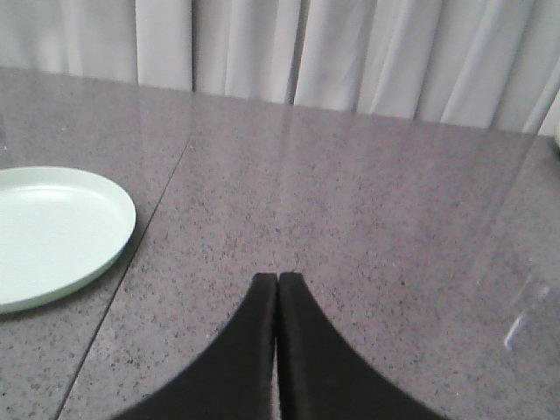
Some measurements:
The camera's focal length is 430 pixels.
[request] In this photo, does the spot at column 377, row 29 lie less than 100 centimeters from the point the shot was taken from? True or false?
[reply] True
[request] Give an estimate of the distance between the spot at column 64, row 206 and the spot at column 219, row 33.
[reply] 40.7 centimeters
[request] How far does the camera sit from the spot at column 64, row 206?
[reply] 41.0 centimeters
